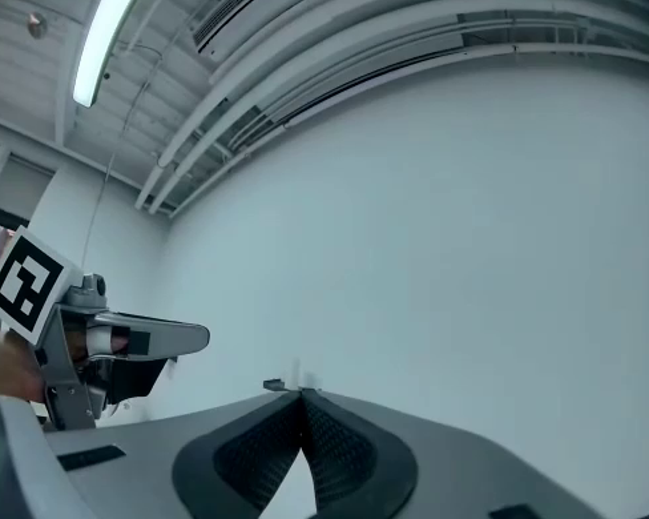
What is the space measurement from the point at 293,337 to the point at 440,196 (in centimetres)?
68.5

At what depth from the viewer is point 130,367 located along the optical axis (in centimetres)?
11.6

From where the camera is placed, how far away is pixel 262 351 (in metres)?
0.708

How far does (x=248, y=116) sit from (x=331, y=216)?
109.2cm

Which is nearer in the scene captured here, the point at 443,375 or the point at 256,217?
the point at 443,375

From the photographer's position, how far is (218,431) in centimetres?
4.8

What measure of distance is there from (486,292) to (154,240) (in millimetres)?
2914

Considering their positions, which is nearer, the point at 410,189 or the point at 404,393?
the point at 404,393

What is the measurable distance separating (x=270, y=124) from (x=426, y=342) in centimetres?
153.7

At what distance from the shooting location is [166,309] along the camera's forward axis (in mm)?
1375

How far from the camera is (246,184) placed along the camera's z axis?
1.319 meters

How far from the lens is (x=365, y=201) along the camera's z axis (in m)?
0.746

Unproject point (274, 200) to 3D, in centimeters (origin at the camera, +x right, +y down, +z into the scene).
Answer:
(-26.1, -32.3, 105.4)

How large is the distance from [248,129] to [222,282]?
3.634 ft

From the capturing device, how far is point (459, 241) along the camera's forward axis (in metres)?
0.527

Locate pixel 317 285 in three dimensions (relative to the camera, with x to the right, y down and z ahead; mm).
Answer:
(-25, 91, 706)

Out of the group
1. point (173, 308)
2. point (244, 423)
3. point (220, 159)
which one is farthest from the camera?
point (220, 159)

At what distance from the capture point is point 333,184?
2.847 ft

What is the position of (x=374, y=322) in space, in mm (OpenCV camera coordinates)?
(147, 179, 557)

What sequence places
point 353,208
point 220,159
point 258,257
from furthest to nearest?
1. point 220,159
2. point 258,257
3. point 353,208

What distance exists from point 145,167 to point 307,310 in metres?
2.351

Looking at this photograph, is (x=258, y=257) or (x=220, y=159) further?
(x=220, y=159)

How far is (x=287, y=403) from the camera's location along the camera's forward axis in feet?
0.262
